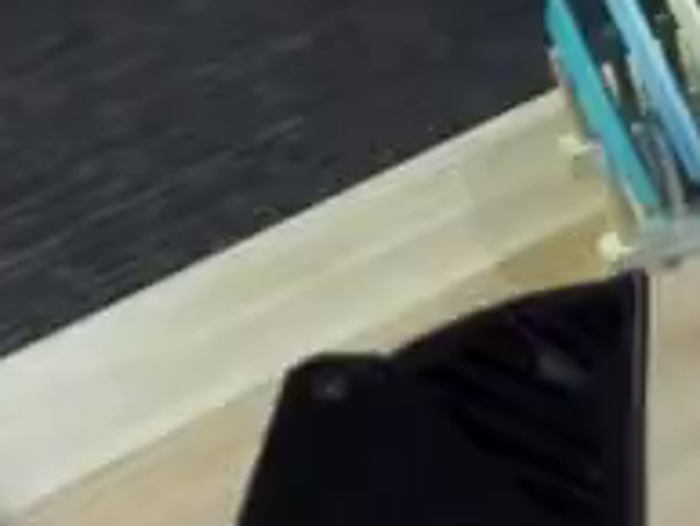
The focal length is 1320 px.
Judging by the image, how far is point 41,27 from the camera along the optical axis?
2439 millimetres

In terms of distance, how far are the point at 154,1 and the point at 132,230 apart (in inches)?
21.00

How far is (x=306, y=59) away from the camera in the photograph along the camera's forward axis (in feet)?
7.07

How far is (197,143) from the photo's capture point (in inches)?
83.04

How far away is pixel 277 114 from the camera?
2.09 meters

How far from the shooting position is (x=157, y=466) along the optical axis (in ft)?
1.98

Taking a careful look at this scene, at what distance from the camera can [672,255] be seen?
572 millimetres

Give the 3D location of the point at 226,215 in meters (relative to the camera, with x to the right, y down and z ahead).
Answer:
(-0.168, -0.069, 1.982)

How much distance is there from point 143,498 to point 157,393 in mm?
53

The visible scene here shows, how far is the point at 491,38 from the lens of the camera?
2038 mm

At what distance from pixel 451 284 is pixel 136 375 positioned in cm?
14.9

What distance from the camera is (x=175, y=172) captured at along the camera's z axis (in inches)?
81.96

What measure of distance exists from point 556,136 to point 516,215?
0.05 m

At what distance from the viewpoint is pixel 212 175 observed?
6.721 feet

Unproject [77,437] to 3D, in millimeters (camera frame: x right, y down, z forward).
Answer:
(-115, 76, 630)

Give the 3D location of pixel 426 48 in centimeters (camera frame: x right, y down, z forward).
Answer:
(11.9, -33.3, 207.1)
